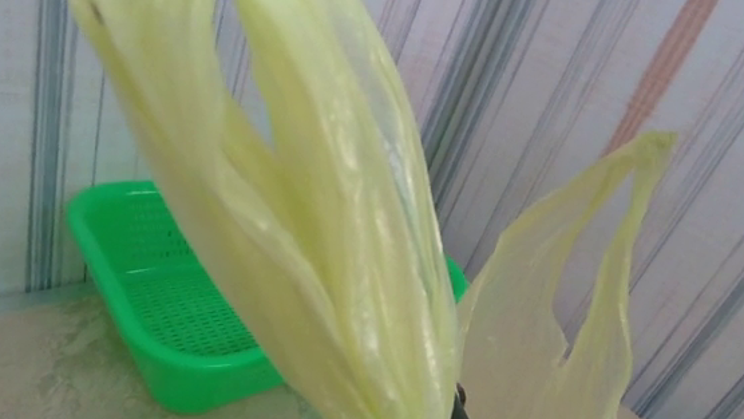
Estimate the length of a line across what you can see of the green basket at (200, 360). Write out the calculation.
True span ≈ 24.0 cm
Edges: (86, 190), (227, 402)
Span in pixels = √((227 − 86)² + (402 − 190)²) = 255 px
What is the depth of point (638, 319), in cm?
72.8
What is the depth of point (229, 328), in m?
0.539
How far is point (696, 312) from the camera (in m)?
0.683
